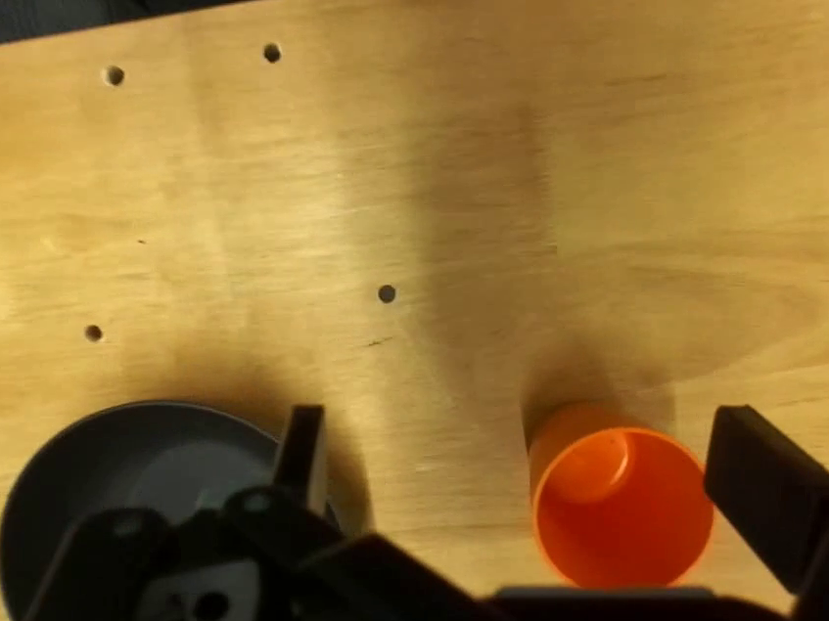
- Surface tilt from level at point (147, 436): 59 deg
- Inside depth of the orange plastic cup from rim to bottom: 7 centimeters
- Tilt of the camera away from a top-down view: 7 deg
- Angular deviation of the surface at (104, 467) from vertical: 29 deg
